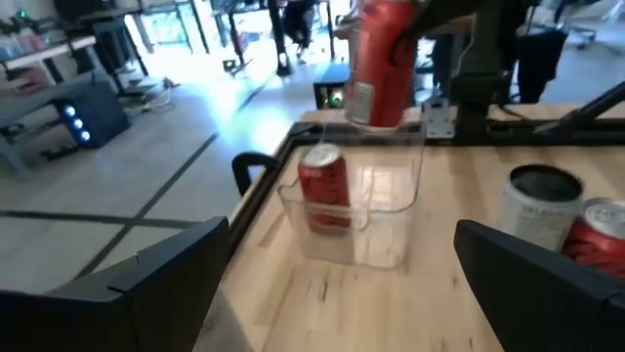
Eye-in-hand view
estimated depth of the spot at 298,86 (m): 3.56
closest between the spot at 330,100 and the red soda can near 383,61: red soda can near 383,61
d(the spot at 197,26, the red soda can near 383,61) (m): 4.95
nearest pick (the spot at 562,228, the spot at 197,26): spot at 562,228
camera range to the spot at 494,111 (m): 0.69
